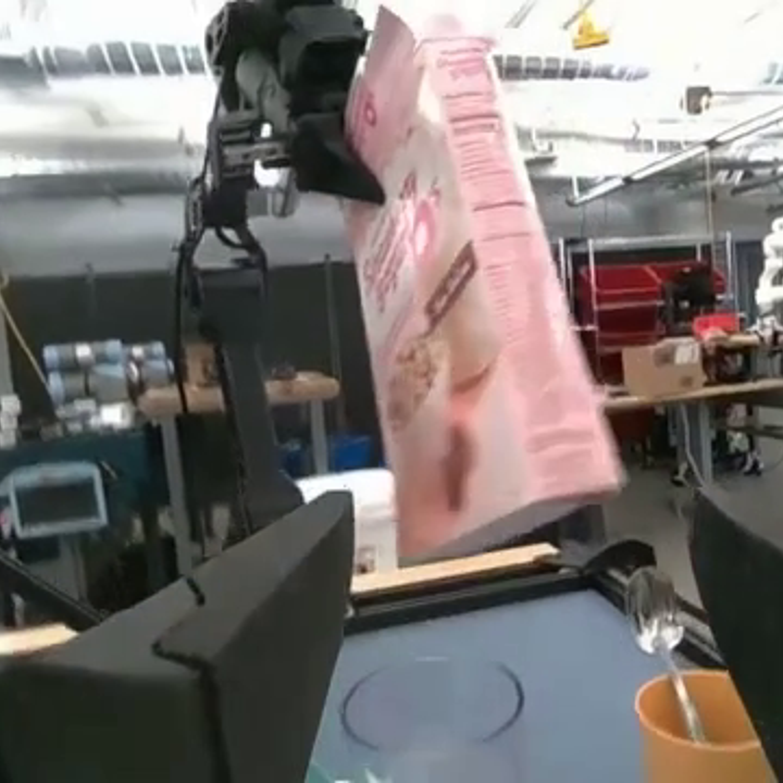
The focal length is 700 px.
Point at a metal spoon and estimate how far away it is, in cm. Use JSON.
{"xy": [653, 601], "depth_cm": 41.2}
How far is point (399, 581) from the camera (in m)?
0.856
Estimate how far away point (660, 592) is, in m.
0.413
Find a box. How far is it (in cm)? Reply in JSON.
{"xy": [662, 368], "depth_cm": 339.6}
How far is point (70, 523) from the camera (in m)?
2.638
